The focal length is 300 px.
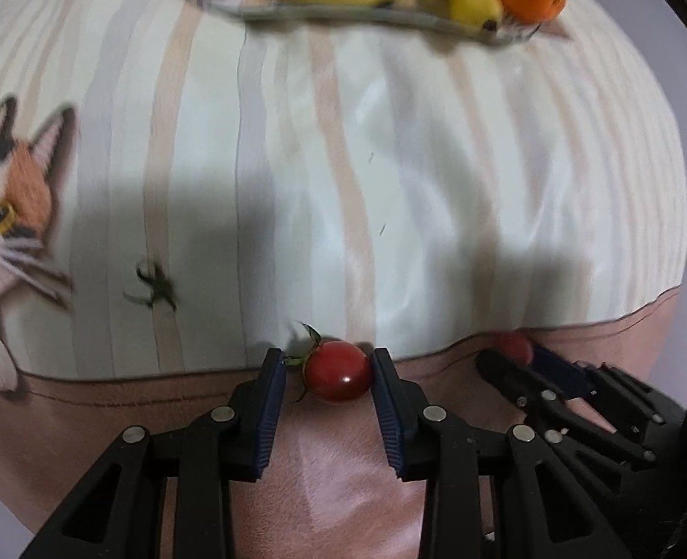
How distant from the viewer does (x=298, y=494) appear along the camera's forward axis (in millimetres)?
127

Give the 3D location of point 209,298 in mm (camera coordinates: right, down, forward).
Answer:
(-54, 8, 113)

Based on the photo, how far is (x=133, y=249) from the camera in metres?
0.100

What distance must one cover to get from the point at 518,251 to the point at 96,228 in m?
0.207

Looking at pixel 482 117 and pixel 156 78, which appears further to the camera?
pixel 482 117

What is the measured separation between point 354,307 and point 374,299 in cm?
1.0

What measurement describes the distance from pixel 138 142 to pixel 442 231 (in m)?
0.149

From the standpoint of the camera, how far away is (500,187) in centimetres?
14.2

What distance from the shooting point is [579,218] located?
0.143m

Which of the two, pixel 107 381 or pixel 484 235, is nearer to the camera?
pixel 107 381

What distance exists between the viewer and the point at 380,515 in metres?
0.142

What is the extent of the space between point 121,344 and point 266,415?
7.5 centimetres

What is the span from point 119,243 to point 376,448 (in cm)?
15.3

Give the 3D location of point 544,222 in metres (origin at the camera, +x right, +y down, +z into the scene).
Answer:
(0.117, -0.032, 0.144)

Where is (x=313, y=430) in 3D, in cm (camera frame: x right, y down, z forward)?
(-1.3, 7.1, 12.8)

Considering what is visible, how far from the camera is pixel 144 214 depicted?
10.1cm

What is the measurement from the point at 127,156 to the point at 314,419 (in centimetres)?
14.5

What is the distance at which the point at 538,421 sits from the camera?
0.302 feet

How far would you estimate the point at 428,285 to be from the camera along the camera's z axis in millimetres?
142

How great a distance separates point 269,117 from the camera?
0.420ft
